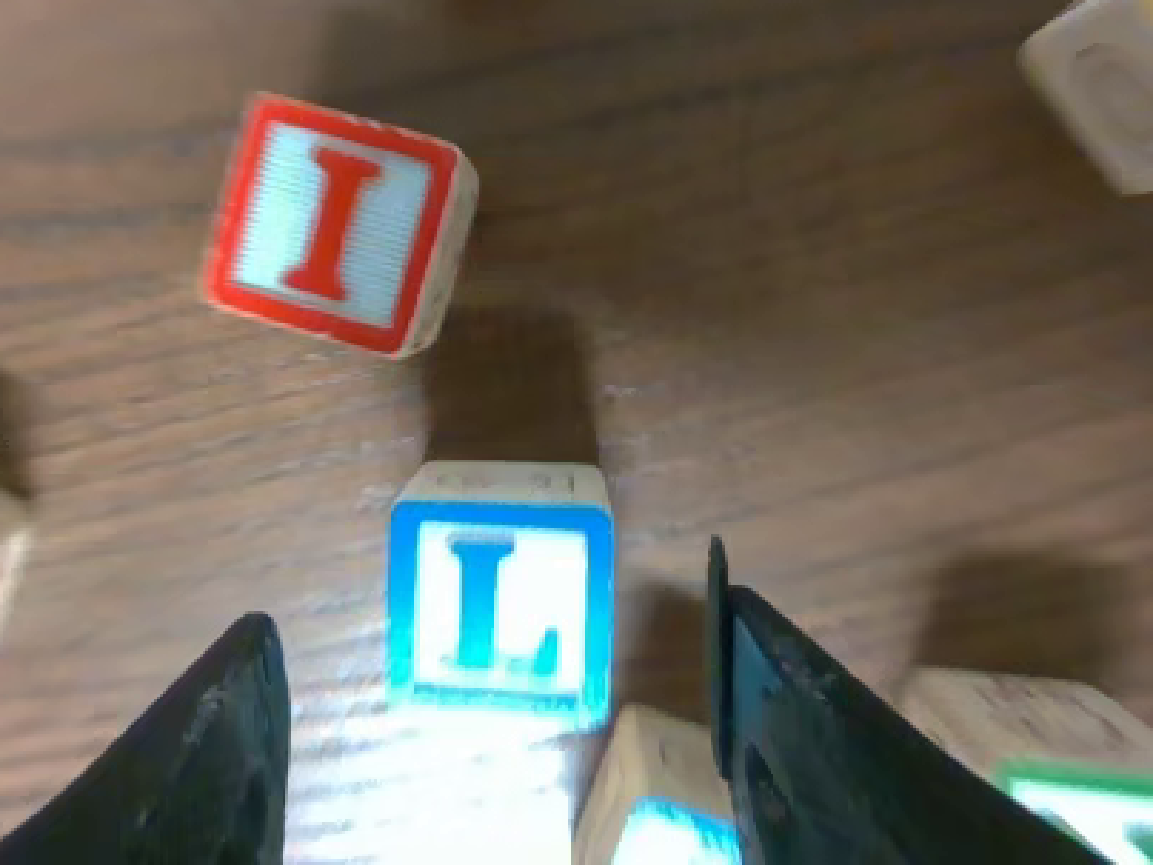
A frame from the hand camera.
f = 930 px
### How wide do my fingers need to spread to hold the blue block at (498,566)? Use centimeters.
Roughly 3.0 cm.

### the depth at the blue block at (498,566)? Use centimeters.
12.3 cm, roughly.

